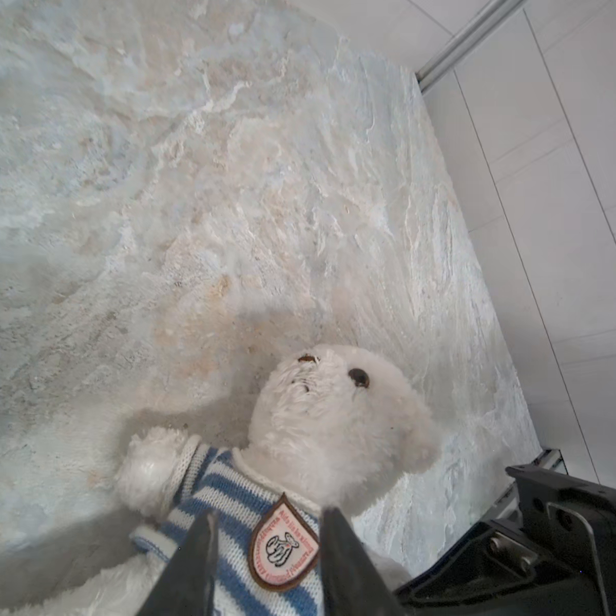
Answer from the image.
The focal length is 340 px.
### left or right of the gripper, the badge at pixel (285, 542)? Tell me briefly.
right

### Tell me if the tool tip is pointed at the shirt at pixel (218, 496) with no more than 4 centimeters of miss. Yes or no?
no

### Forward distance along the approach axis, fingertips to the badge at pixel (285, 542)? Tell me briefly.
4.8 centimeters forward.

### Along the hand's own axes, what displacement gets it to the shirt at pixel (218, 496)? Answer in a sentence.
It's 2.5 centimeters left, 7.7 centimeters down and 7.2 centimeters forward.

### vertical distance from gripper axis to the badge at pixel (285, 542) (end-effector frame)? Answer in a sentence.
It's 8.0 centimeters down.

